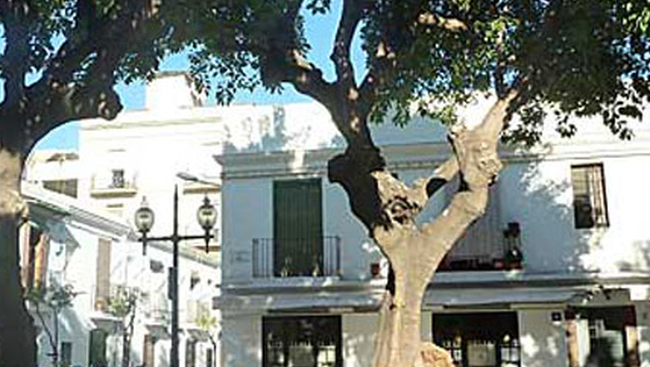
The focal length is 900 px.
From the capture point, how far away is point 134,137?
38.8 m

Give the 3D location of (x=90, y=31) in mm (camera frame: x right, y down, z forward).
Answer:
(-2707, -1761, 10258)

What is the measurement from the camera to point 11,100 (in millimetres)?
10023

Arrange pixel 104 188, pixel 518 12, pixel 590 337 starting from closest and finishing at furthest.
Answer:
pixel 518 12, pixel 590 337, pixel 104 188

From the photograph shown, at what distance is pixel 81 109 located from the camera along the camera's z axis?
399 inches

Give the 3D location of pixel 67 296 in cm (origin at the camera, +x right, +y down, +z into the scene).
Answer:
(-697, 306, 2405)

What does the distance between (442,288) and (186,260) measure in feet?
54.3

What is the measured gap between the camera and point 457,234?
12.7 meters

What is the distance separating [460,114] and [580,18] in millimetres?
9236

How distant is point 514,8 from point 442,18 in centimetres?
103

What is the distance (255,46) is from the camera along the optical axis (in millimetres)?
12677

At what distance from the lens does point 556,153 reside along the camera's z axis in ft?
66.8

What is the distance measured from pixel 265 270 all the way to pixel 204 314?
1544cm

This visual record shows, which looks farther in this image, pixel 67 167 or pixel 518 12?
pixel 67 167

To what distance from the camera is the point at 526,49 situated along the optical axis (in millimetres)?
12166

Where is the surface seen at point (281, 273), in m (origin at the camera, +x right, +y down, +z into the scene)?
(-1.00, 2.08, 20.70)

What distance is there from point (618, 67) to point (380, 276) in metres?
8.54

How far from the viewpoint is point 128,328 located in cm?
2827

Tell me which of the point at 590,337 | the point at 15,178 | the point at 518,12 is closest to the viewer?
the point at 15,178

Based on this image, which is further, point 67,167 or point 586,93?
point 67,167

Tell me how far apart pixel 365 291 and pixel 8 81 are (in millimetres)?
11467

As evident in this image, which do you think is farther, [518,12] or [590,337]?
[590,337]

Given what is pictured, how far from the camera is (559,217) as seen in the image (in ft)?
66.2
